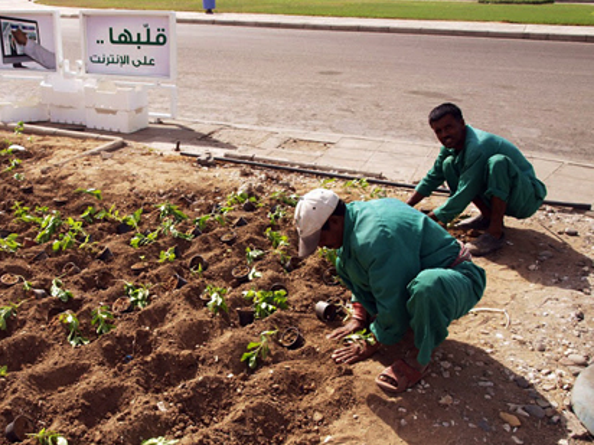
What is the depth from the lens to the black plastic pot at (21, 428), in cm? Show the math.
Opposite edges: (7, 439), (30, 419)
Actual size across the view: about 15.3 cm
Size in pixels = sqrt((30 - 7)^2 + (439 - 419)^2) = 30 px
Focal length: about 620 px
Distance from the camera = focal length * actual size / size in pixels = 620 * 15.3 / 30 = 316.2 cm
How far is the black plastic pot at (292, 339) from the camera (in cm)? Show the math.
Opposite edges: (277, 338), (304, 338)
Actual size across the view: about 16.3 cm
Size in pixels = 304 - 277 = 27 px
Distance from the camera = focal length * actual size / size in pixels = 620 * 16.3 / 27 = 374.3 cm
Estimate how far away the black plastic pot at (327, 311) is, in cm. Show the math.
Opposite edges: (314, 308), (337, 308)
Actual size across the view: about 15.2 cm
Size in pixels = 337 - 314 = 23 px
Distance from the camera = focal length * actual size / size in pixels = 620 * 15.2 / 23 = 409.7 cm
